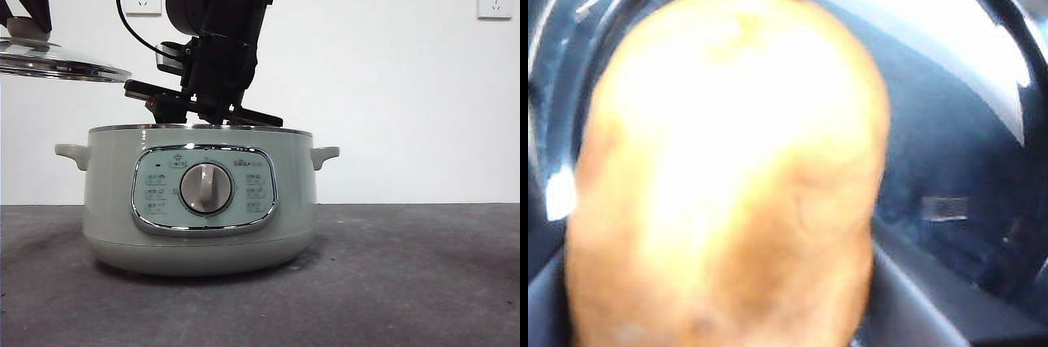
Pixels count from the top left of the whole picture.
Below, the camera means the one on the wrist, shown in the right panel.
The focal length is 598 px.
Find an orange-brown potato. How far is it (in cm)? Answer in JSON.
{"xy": [728, 220], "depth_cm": 8.4}
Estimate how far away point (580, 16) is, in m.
0.17
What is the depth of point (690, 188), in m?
0.08
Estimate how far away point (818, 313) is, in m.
0.09
